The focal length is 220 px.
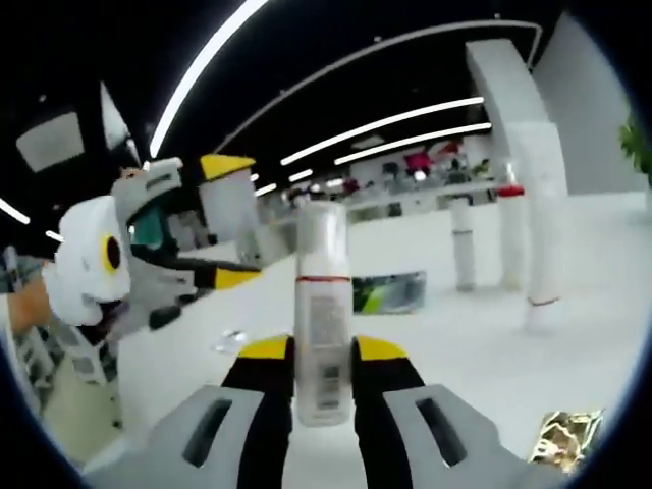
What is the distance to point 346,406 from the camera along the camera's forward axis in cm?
8.9

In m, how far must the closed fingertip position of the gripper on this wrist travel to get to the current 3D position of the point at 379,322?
0.14

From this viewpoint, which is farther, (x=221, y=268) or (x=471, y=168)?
(x=471, y=168)

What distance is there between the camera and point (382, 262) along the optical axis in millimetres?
458

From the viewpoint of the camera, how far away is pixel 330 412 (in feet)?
0.29

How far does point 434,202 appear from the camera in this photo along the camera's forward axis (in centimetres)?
205.4

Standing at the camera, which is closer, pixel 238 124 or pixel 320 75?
pixel 320 75

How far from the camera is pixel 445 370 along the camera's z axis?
0.14 meters

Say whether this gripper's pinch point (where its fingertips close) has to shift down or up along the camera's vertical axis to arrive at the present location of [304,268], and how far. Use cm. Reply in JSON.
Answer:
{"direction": "up", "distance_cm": 4.4}

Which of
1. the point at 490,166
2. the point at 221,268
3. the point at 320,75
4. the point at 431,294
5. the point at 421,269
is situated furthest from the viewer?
the point at 490,166

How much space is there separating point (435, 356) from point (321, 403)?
0.13 metres

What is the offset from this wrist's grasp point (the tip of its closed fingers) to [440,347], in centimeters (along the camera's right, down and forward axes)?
(10.3, 4.7, 4.3)

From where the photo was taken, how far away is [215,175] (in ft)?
0.50

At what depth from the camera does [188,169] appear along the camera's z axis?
144mm

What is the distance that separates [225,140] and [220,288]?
454.2 centimetres

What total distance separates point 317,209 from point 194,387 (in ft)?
0.81

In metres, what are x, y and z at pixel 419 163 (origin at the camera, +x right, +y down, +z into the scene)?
(2.077, -1.736, 4.176)

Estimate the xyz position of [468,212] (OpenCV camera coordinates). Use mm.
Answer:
(178, -38, 223)

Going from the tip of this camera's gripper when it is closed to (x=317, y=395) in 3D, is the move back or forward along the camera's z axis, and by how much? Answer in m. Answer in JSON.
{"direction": "back", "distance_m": 0.040}

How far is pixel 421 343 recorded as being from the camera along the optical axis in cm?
18.8

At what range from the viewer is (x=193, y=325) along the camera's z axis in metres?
0.35

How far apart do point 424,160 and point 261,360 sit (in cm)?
496.6

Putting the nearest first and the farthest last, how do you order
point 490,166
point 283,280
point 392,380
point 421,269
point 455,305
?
point 392,380 → point 455,305 → point 421,269 → point 283,280 → point 490,166

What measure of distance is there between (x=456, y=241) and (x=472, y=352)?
0.472 ft

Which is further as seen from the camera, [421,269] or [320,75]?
[320,75]

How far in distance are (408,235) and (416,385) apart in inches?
23.82

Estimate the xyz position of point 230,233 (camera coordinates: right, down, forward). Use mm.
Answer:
(-1869, -186, 4065)
